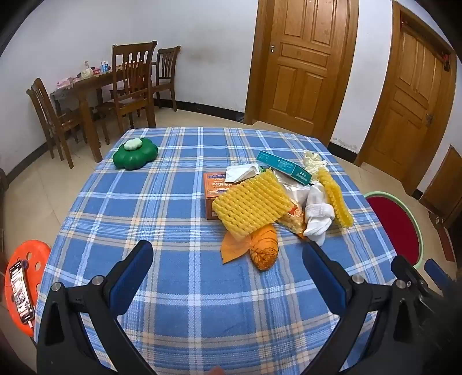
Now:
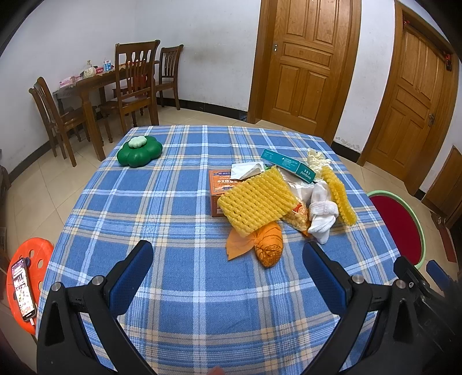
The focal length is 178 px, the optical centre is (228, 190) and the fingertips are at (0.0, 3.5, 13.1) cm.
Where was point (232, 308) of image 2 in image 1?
[228, 312]
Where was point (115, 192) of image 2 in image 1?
[110, 195]
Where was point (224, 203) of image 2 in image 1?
[219, 206]
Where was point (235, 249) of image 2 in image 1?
[230, 252]
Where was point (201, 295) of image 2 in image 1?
[196, 298]
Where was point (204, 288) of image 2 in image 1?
[200, 291]
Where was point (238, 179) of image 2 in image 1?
[232, 182]
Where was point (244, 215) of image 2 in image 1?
[238, 218]
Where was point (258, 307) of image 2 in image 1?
[254, 310]
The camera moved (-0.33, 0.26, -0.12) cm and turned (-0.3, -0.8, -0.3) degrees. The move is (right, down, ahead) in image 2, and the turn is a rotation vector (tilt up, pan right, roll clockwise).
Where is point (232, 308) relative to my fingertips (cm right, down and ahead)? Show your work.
Same point in image 1: (228, 312)
Lens distortion: too large to triangulate
Depth by eye ≈ 15.1 cm
Right of the camera ≈ 0.4 cm
Down from the camera ≈ 11.9 cm
Offset = (right, down, depth) - fingertips = (0.4, 11.9, 15.1) - (0.0, 3.5, 13.1) = (0.4, 8.4, 2.0) cm
Would the fingertips close on that exact spot? no
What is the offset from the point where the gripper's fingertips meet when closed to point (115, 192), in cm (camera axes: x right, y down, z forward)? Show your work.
Same point in image 1: (110, 195)
Lens distortion: too large to triangulate
Depth by eye ≈ 25.4 cm
Right of the camera ≈ -19.0 cm
Down from the camera ≈ 0.2 cm
Offset = (right, down, depth) - fingertips = (-19.0, 0.2, 25.4) - (0.0, 3.5, 13.1) = (-19.0, -3.3, 12.3) cm
Would the fingertips close on that exact spot? no
